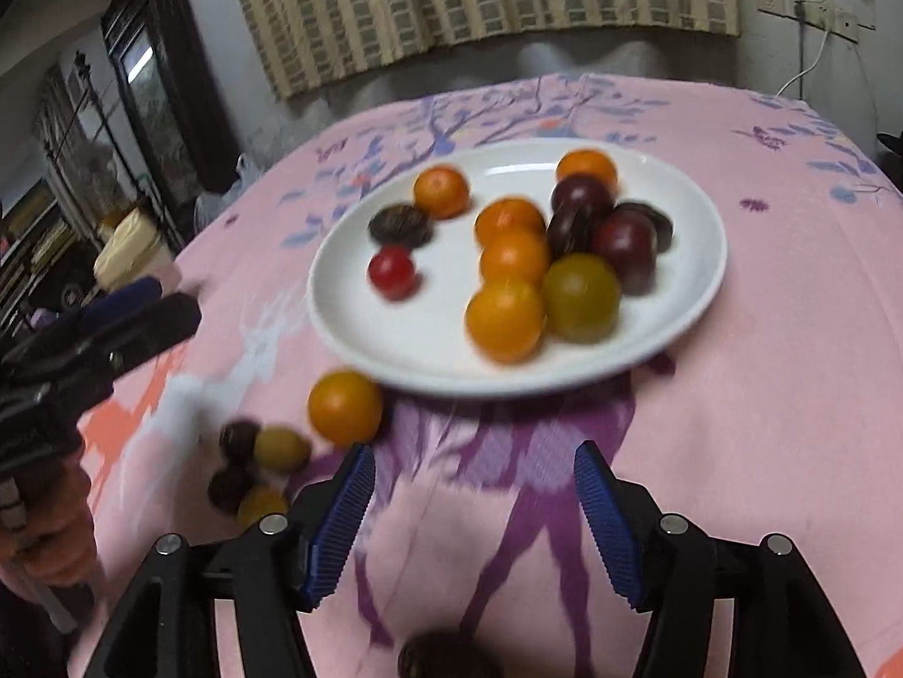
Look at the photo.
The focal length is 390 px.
Supposing the image were spun a quarter turn twice, would the orange @ column 506, row 314 lie to the right or left of the small yellow fruit @ column 283, row 450?
left
If a robot told to pick up whichever of the small yellow fruit @ column 283, row 450 or the orange @ column 506, row 314 is on the left grabbed the wrong one, which did it grab?
the orange
